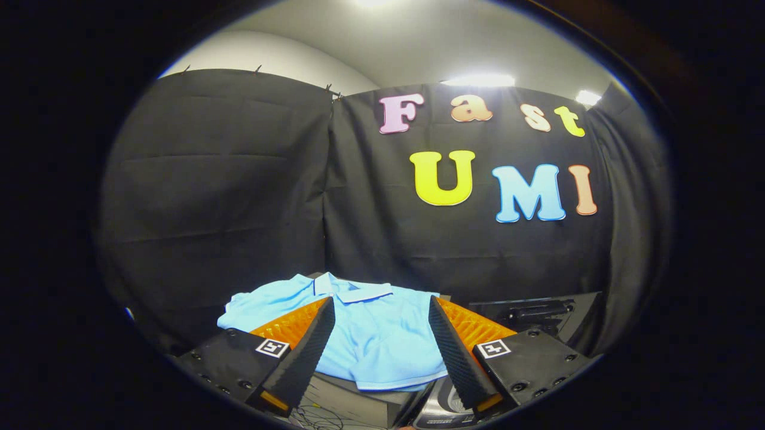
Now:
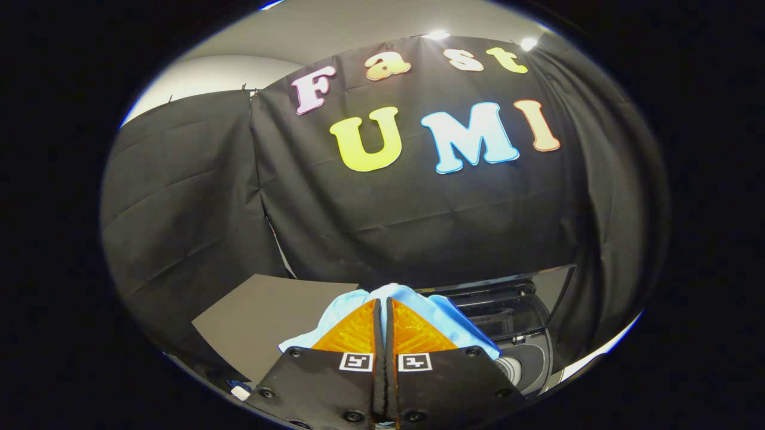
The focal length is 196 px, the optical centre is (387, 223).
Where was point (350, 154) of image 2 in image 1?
[424, 185]
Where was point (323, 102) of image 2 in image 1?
[407, 128]
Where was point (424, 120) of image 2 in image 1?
[495, 171]
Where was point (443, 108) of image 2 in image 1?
[512, 163]
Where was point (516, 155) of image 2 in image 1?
[562, 216]
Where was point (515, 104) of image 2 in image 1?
[570, 168]
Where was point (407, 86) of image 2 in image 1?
[485, 135]
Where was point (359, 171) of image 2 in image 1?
[428, 203]
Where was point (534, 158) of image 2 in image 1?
[575, 219]
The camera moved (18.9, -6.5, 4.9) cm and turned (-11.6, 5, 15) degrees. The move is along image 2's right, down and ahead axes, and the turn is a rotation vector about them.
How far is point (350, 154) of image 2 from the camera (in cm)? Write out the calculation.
Match in image 1: (424, 185)
Lens distortion: too large to triangulate
Depth ≈ 84.4 cm
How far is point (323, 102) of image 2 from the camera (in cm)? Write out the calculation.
Match in image 1: (407, 128)
Lens distortion: too large to triangulate
Depth ≈ 78.8 cm
